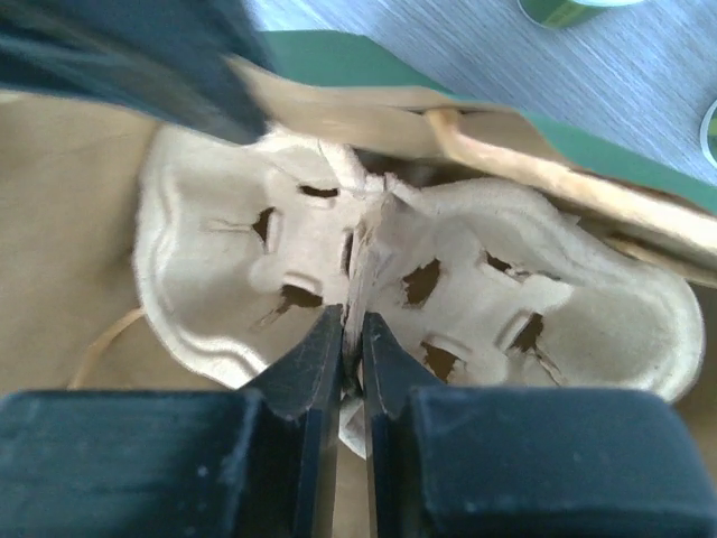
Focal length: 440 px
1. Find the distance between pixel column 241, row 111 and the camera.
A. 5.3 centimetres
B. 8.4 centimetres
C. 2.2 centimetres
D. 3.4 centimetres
B
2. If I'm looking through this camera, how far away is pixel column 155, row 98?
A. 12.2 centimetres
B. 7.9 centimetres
B
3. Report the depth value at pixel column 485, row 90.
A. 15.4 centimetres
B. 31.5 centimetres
B
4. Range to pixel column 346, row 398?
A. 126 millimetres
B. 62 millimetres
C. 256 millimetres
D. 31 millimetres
A
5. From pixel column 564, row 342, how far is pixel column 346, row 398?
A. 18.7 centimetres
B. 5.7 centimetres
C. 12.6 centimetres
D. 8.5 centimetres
D
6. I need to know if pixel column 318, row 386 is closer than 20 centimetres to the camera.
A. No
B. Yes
B
